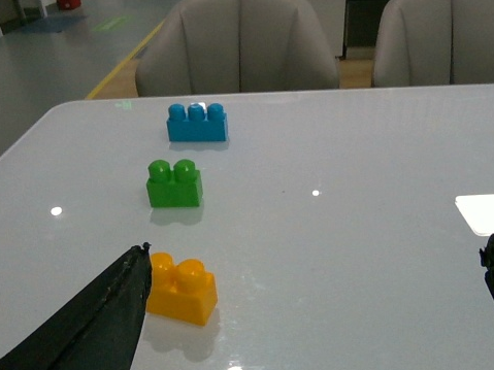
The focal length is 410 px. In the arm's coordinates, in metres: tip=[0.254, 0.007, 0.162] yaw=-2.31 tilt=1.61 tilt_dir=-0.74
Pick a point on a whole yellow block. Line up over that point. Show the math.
Whole yellow block: pixel (182, 289)
Going straight down, the gripper lands: below the picture
Offset right in the picture ≈ -0.081 m
Offset up in the picture ≈ 0.187 m
Picture right, in the arm's axes = (cos(yaw), sin(yaw)) = (cos(-2.31), sin(-2.31)) = (-0.674, -0.739)
Picture up, in the arm's axes = (-sin(yaw), cos(yaw)) = (0.739, -0.674)
Move = offset right * picture right + offset up * picture up = -0.081 * (-0.674, -0.739) + 0.187 * (0.739, -0.674) = (0.193, -0.066) m
Goal = tip + move = (0.254, 0.007) + (0.193, -0.066) = (0.447, -0.059) m
Distance to move = sqrt(0.193^2 + (-0.066)^2) = 0.204 m
Lined up to begin with (within 0.02 m)? 0.204 >= 0.02, so no
